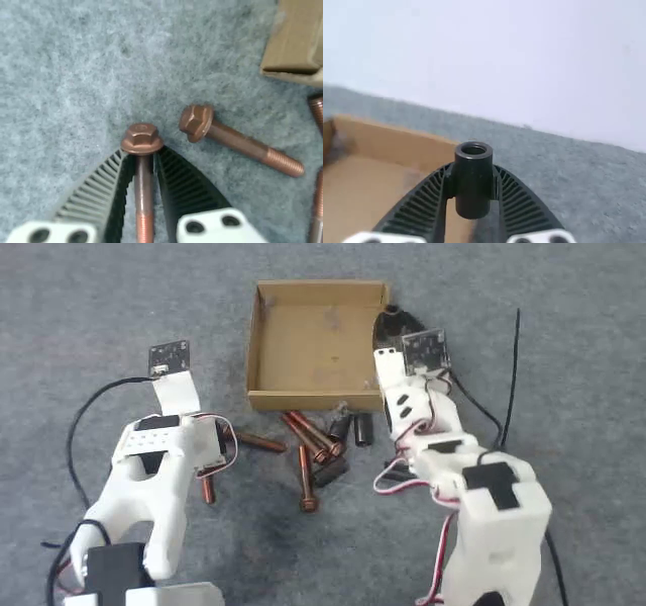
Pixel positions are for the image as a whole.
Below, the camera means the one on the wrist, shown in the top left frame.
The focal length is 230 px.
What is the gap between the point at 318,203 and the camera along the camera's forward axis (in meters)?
0.133

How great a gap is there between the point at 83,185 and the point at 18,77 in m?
0.070

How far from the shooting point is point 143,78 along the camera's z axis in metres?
0.123

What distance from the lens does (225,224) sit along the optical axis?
7.5 cm

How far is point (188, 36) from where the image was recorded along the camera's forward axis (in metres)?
0.121

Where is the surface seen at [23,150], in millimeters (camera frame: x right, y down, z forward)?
(-77, 15, 127)

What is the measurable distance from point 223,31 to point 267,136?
0.207ft

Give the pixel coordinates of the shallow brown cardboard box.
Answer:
[295,45]

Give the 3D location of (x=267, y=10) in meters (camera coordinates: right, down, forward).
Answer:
(0.055, -0.059, 0.120)

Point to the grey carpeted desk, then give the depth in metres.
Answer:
(75,65), 0.120 metres

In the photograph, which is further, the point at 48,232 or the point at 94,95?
the point at 94,95

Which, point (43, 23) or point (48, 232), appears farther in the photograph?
point (43, 23)

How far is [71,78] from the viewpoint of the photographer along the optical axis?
121mm

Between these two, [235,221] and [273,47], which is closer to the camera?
[235,221]

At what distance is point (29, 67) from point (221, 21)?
0.103 m

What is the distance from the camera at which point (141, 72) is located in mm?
123

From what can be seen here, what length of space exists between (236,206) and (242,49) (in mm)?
91

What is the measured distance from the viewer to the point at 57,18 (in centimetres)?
11.6

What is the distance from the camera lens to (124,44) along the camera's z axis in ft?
0.393
